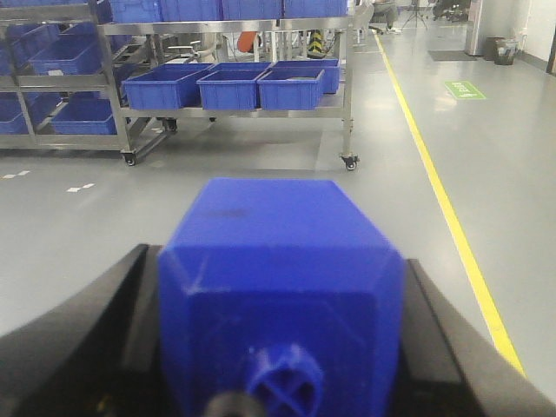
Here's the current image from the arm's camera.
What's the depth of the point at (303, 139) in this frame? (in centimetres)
306.9
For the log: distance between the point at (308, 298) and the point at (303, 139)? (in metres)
3.033
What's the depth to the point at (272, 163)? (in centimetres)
271.5
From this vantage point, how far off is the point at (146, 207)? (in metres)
2.289
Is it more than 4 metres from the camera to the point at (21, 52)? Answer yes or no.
no
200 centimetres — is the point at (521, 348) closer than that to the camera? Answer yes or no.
yes
